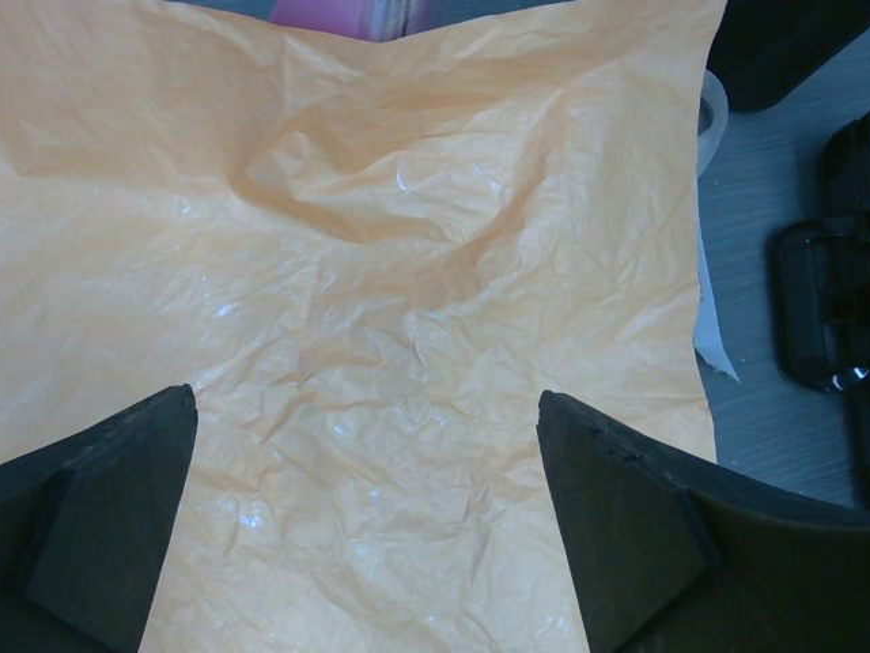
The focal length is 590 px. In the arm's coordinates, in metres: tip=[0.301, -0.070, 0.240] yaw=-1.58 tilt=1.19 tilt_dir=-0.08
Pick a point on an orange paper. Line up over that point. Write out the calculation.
Orange paper: pixel (344, 230)
Spot straight below the gripper: (301, 467)
Offset right in the picture ≈ 0.023 m
Offset up in the picture ≈ 0.152 m
Picture right, in the arm's axes = (cos(yaw), sin(yaw)) = (cos(-1.58), sin(-1.58)) = (-0.009, -1.000)
Picture up, in the arm's axes = (-sin(yaw), cos(yaw)) = (1.000, -0.009)
Move = offset right × picture right + offset up × picture up = 0.023 × (-0.009, -1.000) + 0.152 × (1.000, -0.009) = (0.152, -0.024) m
New position = tip + move = (0.301, -0.070) + (0.152, -0.024) = (0.453, -0.094) m
Length of the move = √(0.152² + (-0.024)²) = 0.154 m
Already lined up (within 0.02 m)? 0.154 ≥ 0.02, so no
